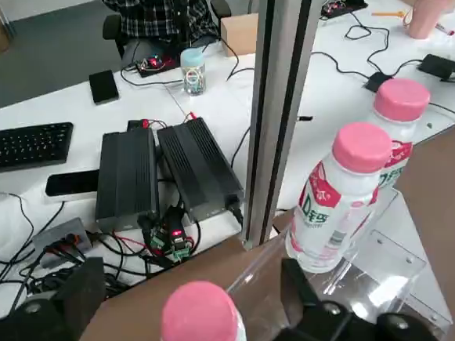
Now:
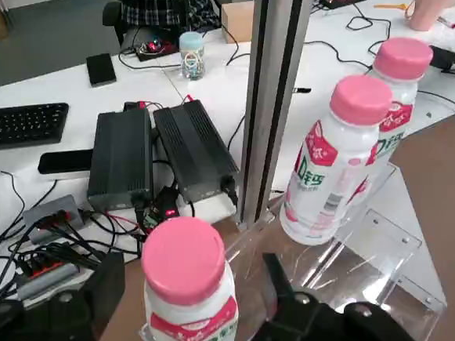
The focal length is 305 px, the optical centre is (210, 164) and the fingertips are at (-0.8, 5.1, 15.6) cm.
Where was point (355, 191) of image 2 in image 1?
[359, 226]
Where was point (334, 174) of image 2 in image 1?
[337, 214]
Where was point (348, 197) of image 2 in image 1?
[351, 232]
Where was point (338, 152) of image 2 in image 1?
[341, 196]
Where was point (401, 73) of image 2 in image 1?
[400, 116]
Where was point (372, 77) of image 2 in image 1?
[372, 122]
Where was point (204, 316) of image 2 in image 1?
out of view
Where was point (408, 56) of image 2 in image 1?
[406, 100]
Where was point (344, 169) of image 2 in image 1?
[347, 210]
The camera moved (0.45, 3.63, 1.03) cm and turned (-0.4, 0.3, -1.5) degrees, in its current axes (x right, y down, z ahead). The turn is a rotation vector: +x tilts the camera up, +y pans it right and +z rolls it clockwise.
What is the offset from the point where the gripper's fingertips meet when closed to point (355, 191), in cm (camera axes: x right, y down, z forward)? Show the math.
In image 1: (359, 226)
Lens distortion: small
With the camera's turn undone = (359, 226) rotated by (0.4, -0.3, 1.5) degrees = (355, 227)
Shift in y = 227 − 191 = 36 px
Pixels from centre = 227 − 164 = 63 px
Depth = (focal length × move down − pixels from centre × move ahead) / shift = (305 × 3.63 − 63 × 1.03) / 36 = (1107.15 − 64.89) / 36 = 1042.26 / 36 = 29.0 cm
Right of the camera = (x − centre x) × depth / focal length = (355 − 210) × 29.0 / 305 = 13.8 cm
Down from the camera = (y − centre y) × depth / focal length = (191 − 164) × 29.0 / 305 = 2.6 cm
Offset = (right, down, depth) − fingertips = (13.8, 2.6, 29.0) − (-0.8, 5.1, 15.6) = (14.6, -2.5, 13.4) cm
Between the fingers? no
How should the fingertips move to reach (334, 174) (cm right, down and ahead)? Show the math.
In image 1: (337, 214)
Lens distortion: small
With the camera's turn undone = (337, 214) rotated by (0.4, -0.3, 1.5) degrees = (334, 215)
Shift in y = 215 − 174 = 41 px
Pixels from centre = 215 − 164 = 51 px
Depth = (focal length × move down − pixels from centre × move ahead) / shift = (305 × 3.63 − 51 × 1.03) / 41 = (1107.15 − 52.53) / 41 = 1054.62 / 41 = 25.7 cm
Right of the camera = (x − centre x) × depth / focal length = (334 − 210) × 25.7 / 305 = 10.4 cm
Down from the camera = (y − centre y) × depth / focal length = (174 − 164) × 25.7 / 305 = 0.8 cm
Offset = (right, down, depth) − fingertips = (10.4, 0.8, 25.7) − (-0.8, 5.1, 15.6) = (11.2, -4.3, 10.1) cm
Between the fingers? no
